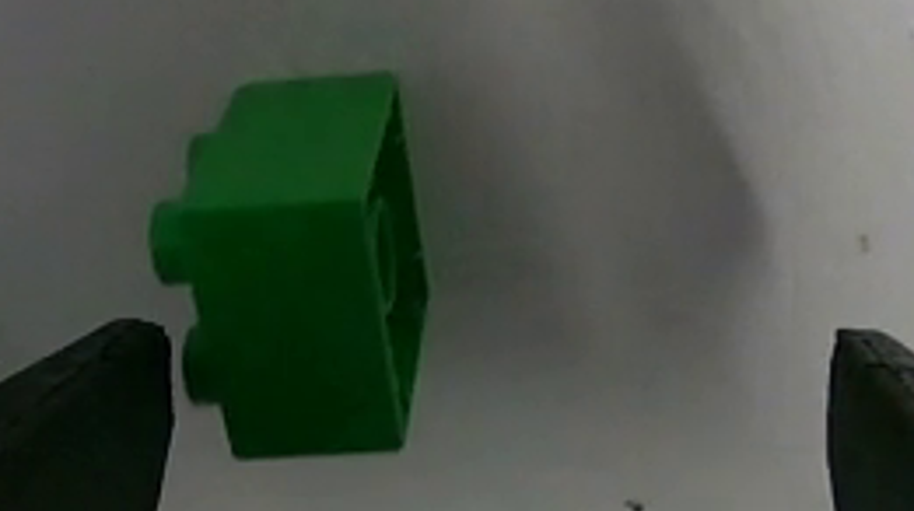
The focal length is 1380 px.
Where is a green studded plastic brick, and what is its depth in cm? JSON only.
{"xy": [292, 232], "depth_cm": 13.6}
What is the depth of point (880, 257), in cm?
17.2
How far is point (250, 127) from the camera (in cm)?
15.1
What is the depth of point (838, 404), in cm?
14.4
